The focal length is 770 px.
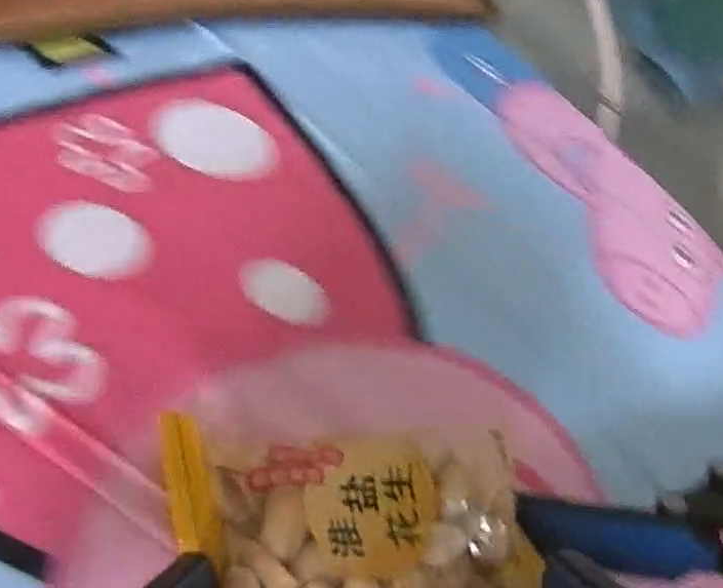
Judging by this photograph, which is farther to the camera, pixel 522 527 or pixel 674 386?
pixel 674 386

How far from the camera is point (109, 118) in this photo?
24.2 cm

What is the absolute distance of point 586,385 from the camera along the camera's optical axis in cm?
25.1

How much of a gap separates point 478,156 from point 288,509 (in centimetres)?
21.0

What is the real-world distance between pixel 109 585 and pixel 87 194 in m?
0.12

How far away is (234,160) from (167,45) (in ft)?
0.23

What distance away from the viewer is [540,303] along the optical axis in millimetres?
270

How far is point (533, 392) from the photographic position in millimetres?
237

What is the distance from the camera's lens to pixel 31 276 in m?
0.19

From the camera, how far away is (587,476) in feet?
0.73

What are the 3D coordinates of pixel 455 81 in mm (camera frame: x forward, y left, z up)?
(359, -45, 103)

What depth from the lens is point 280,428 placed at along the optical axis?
7.47 inches

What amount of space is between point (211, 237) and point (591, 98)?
0.40 m

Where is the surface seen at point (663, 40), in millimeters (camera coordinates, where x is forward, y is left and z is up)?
(495, -211, 186)

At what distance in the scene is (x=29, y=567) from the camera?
141 mm

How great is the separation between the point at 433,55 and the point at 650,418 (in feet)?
0.69

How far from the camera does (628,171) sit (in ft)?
1.25

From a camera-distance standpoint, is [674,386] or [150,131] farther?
[674,386]

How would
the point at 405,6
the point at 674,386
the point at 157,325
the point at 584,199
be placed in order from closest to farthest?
the point at 157,325 → the point at 674,386 → the point at 584,199 → the point at 405,6

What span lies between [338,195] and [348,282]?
4.1 cm

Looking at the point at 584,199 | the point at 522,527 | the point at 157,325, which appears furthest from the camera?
the point at 584,199

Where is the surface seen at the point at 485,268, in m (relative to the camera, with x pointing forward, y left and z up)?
(0.268, -0.044, 0.009)

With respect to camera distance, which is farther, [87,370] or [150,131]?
[150,131]
